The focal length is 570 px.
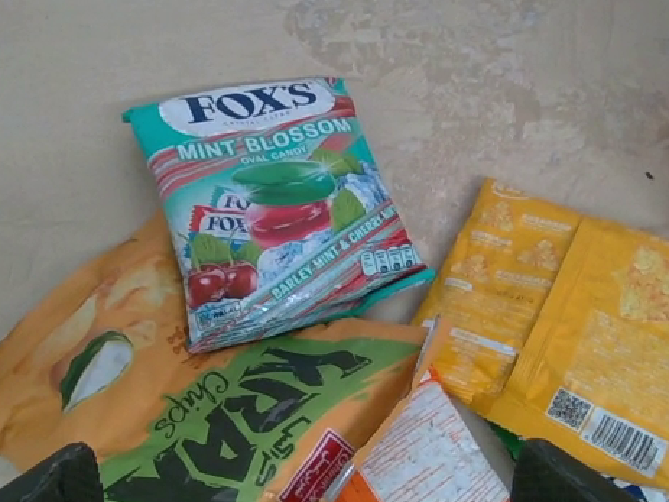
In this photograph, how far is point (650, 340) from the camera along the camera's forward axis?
267 millimetres

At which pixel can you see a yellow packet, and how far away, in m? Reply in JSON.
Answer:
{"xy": [580, 343], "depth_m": 0.267}

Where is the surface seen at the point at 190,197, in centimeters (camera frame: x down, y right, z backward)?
(-2.6, -7.1, -27.2)

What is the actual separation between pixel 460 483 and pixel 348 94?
21.8 cm

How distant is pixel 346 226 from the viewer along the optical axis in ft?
0.936

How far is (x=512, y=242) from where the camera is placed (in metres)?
0.306

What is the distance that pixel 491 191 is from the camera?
328 mm

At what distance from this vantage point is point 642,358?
0.861 feet

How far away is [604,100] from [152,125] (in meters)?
0.299

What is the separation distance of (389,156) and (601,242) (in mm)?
127

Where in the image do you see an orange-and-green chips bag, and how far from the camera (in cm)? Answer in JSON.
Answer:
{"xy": [191, 468], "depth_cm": 19.8}

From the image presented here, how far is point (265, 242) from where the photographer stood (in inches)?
10.65

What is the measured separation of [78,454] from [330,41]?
0.339m

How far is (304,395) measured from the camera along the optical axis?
0.717 ft

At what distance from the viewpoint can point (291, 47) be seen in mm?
369

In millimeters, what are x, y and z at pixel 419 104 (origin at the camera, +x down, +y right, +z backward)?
(-93, 54, -367)

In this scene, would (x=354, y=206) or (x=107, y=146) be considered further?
(x=107, y=146)

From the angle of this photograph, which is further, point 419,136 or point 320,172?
point 419,136

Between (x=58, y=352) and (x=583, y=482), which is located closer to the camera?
(x=583, y=482)
